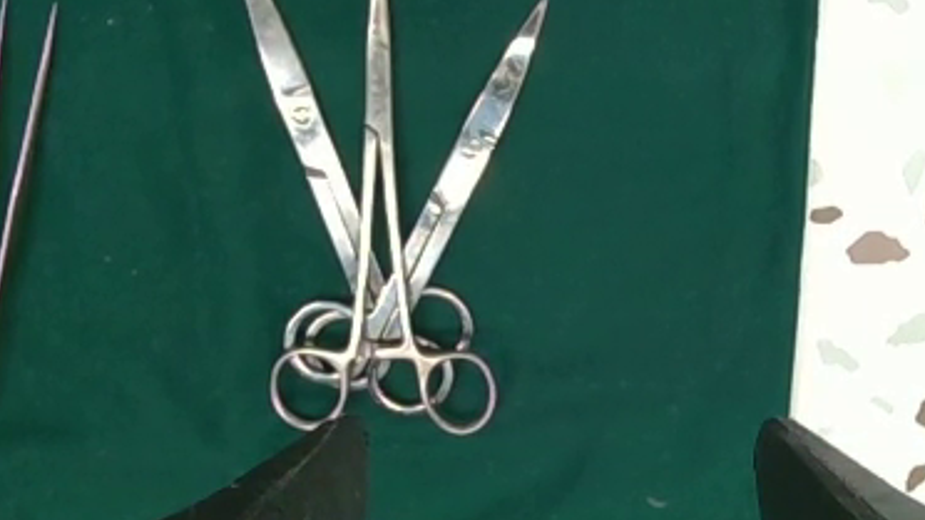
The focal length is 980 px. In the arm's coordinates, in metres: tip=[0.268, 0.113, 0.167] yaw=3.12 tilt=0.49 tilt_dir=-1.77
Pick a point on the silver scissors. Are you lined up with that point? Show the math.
Silver scissors: pixel (369, 352)
Where the gripper would land: (516, 184)
Gap right in the image ~ -0.048 m
Gap up in the image ~ -0.052 m
Image right, in the arm's axes = (cos(yaw), sin(yaw)) = (cos(3.12), sin(3.12)) = (-1.000, 0.022)
Image up, in the arm's axes = (-sin(yaw), cos(yaw)) = (-0.022, -1.000)
Move = gap right * image right + gap up * image up = -0.048 * (-1.000, 0.022) + (-0.052) * (-0.022, -1.000) = (0.049, 0.051) m
New position = tip + move = (0.268, 0.113) + (0.049, 0.051) = (0.317, 0.164) m
Distance to move = sqrt(0.049**2 + 0.051**2) = 0.071 m
Lined up (within 0.02 m)? 0.071 >= 0.02, so no
